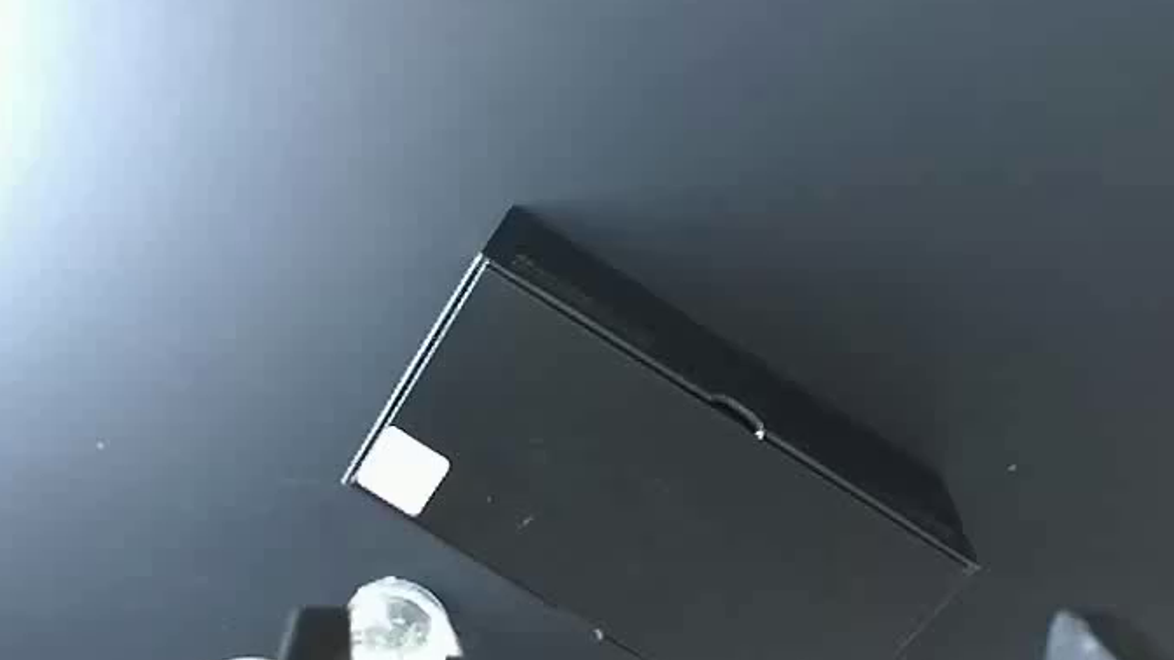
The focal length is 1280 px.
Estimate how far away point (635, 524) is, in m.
0.452
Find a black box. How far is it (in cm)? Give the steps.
Pixel: (594, 447)
Edge pixels: (425, 341), (907, 639)
Span in the image = sqrt((907 - 425)^2 + (639 - 341)^2) = 567 px
Physical span ≈ 19.9 cm
Depth = focal length * physical span / span in the image = 1280 * 19.9 / 567 = 44.9 cm
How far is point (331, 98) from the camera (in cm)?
48.3
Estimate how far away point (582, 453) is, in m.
0.443
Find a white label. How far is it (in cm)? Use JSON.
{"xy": [400, 468], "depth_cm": 45.8}
